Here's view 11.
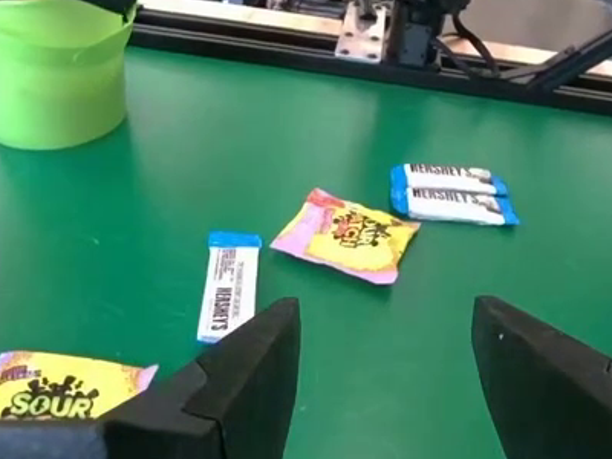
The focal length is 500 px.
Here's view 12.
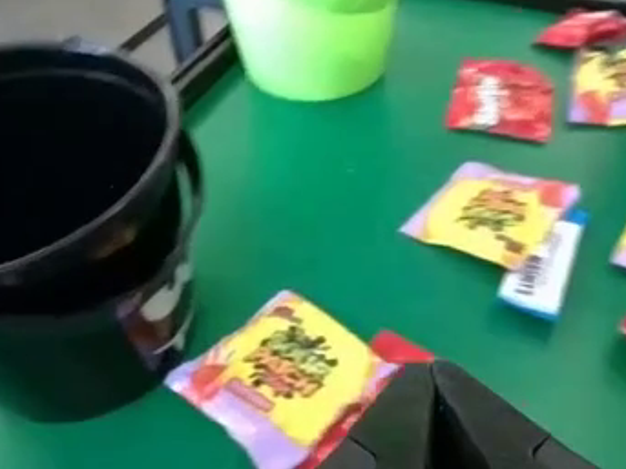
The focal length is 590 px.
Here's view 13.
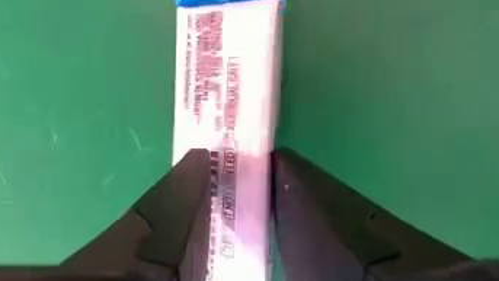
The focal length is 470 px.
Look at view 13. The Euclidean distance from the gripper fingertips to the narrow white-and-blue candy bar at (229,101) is 0.017 m.
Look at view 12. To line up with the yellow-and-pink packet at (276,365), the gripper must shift left.
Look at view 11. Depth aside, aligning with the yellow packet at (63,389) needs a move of 0.142 m to the left and 0.090 m down.
